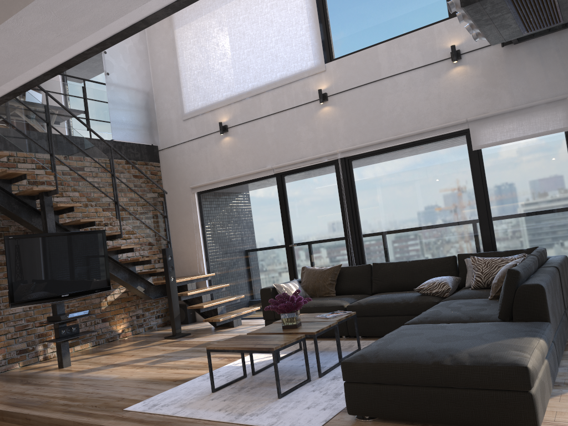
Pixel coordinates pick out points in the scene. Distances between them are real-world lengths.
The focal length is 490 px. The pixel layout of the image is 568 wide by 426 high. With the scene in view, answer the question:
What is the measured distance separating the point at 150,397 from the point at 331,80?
440cm

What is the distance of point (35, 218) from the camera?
5.83 m

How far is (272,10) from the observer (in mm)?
6837

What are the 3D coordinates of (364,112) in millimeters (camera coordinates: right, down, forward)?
(1001, -1351, 6141)

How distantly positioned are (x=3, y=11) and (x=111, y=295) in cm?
539

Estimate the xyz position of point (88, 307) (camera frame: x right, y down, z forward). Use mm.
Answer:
(-2687, 1188, 6760)

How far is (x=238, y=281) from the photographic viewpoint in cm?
745

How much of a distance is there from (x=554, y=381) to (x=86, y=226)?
5.26 metres

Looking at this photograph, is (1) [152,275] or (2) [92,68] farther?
(2) [92,68]

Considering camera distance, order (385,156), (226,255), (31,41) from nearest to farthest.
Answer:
(31,41)
(385,156)
(226,255)

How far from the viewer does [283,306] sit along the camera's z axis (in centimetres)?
395

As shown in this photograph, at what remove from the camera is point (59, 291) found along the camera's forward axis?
5.45 meters

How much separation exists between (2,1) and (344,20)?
15.9 feet

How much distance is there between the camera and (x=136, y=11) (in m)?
3.18

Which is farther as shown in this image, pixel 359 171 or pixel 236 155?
pixel 236 155

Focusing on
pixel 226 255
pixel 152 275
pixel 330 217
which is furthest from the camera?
pixel 226 255

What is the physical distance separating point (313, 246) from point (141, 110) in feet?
12.0

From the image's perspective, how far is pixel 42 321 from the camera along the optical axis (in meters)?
6.21

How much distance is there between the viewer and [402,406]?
263 cm

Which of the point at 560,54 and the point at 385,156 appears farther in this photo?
the point at 385,156

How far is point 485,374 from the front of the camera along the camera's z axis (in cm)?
238

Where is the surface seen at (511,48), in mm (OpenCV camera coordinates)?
(2401, -1814, 5186)

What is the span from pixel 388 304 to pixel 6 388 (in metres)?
3.87
